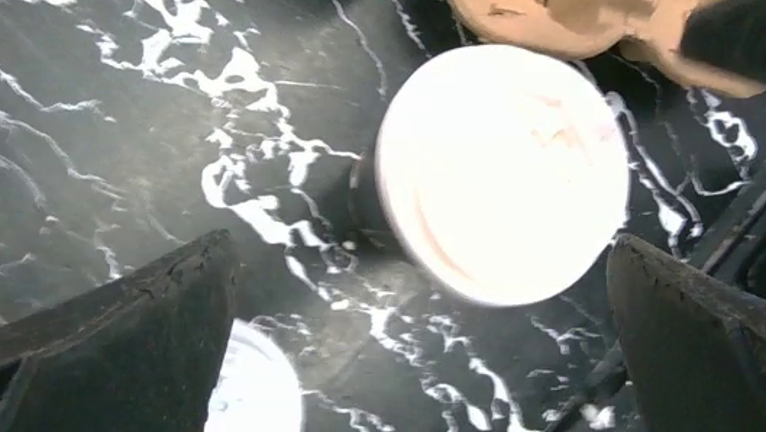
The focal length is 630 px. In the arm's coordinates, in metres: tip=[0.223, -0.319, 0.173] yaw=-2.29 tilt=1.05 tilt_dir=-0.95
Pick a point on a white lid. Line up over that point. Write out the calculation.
White lid: at (500, 150)
Spot straight below the gripper: (298, 248)
Error right in the image ≈ 0.043 m
Error up in the image ≈ 0.033 m
Image right, in the arm's axes = (cos(yaw), sin(yaw)) = (cos(-2.29), sin(-2.29)) = (-0.659, -0.752)
Image up, in the arm's axes = (-sin(yaw), cos(yaw)) = (0.752, -0.659)
Move = error right · image right + error up · image up = 0.043 · (-0.659, -0.752) + 0.033 · (0.752, -0.659) = (-0.004, -0.054) m
New position = tip + move = (0.223, -0.319) + (-0.004, -0.054) = (0.219, -0.373) m
Distance to move = √((-0.004)² + (-0.054)²) = 0.054 m
Lined up before the move (within 0.02 m)? 0.054 ≥ 0.02, so no
